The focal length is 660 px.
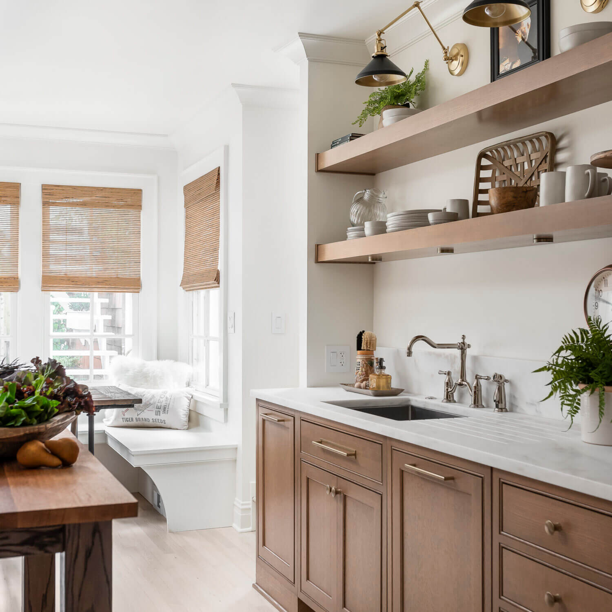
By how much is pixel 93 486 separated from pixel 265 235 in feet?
8.98

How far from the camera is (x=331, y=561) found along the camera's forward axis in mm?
2500

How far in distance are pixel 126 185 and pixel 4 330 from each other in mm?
1437

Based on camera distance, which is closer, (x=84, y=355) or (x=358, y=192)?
(x=358, y=192)

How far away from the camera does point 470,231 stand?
7.56 ft

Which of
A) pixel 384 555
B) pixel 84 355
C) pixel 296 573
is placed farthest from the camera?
pixel 84 355

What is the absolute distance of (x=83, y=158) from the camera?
515cm

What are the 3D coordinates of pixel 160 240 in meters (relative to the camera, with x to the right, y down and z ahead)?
(-1.17, -0.52, 5.34)

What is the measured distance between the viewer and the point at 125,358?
4996mm

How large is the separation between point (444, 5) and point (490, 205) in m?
1.04

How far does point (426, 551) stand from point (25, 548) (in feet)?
3.72

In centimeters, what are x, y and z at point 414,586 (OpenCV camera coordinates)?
(33, 86, 203)

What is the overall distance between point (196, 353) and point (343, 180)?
215cm

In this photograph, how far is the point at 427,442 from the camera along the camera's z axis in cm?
194

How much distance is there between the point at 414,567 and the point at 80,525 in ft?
3.54

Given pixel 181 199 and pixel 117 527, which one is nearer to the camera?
pixel 117 527

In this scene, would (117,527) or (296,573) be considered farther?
(117,527)

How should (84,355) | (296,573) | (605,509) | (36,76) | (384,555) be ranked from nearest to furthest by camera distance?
1. (605,509)
2. (384,555)
3. (296,573)
4. (36,76)
5. (84,355)

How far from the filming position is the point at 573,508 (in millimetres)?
1473

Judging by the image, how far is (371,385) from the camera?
292 centimetres

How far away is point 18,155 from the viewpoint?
500 centimetres

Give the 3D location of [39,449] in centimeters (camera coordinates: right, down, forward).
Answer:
(-69, 37, 171)

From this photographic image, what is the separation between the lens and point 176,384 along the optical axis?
4.95 metres
